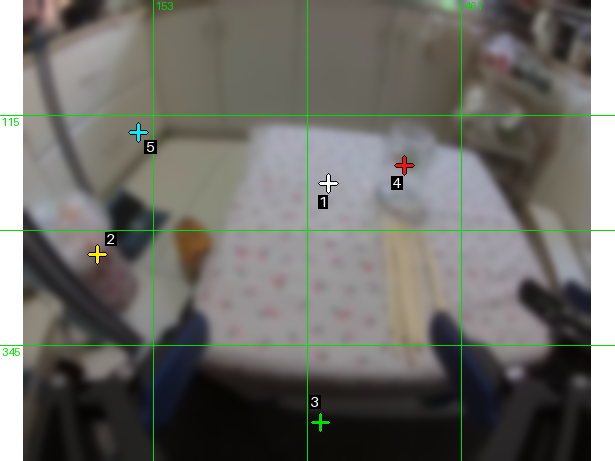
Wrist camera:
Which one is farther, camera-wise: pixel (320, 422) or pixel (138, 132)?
pixel (138, 132)
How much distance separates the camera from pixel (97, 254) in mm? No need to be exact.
542 mm
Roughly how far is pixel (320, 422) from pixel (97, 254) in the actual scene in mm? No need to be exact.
684 mm
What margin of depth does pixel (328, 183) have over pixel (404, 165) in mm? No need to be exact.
89 mm
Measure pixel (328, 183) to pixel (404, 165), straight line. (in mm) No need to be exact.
137 mm
